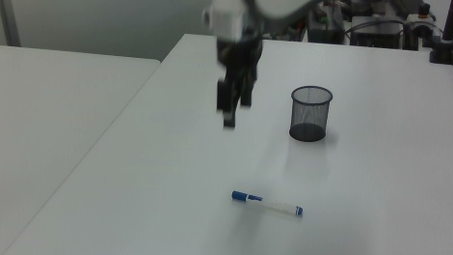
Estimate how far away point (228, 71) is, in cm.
103.0
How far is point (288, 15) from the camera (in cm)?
85.7
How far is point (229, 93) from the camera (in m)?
1.015
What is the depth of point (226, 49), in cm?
101.1
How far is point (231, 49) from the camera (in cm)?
100.5
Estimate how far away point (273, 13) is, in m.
0.856
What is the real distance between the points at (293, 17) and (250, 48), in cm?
14.6
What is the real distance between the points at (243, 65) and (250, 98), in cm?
12.5
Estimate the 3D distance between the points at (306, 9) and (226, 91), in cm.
22.0
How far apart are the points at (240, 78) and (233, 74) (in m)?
0.020
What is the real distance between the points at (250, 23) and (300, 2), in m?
0.143
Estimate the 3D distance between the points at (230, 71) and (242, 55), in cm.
3.6
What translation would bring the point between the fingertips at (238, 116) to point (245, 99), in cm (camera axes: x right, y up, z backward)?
1.7, 3.7, -2.3
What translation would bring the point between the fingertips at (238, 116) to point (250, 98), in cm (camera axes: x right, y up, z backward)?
2.5, 3.8, -1.7
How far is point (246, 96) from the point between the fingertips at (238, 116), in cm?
4.9
